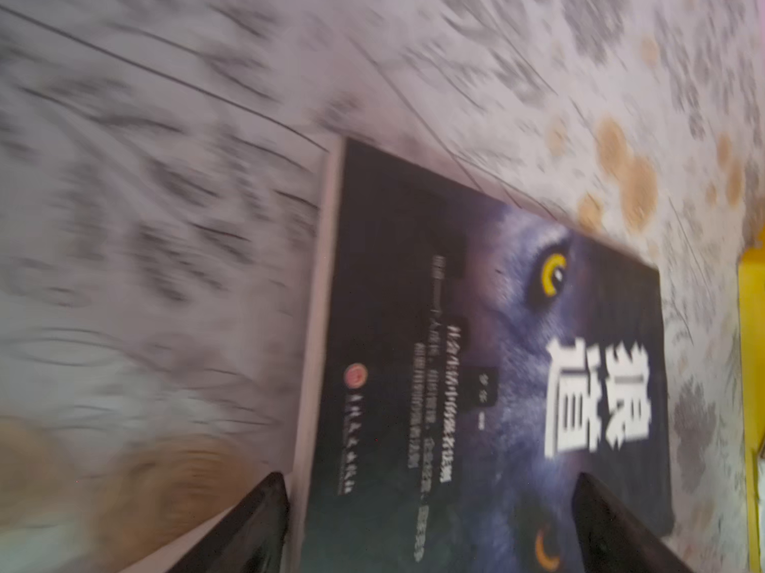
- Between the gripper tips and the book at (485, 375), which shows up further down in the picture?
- The gripper tips are further down in the picture.
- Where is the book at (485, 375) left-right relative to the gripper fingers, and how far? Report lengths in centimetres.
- The left/right displacement of the book at (485, 375) relative to the tool tip is 2.1 centimetres right.
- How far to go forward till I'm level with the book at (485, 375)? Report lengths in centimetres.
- Moving straight along its axis, the tool tip reaches the level of the book at (485, 375) after 3.8 centimetres.
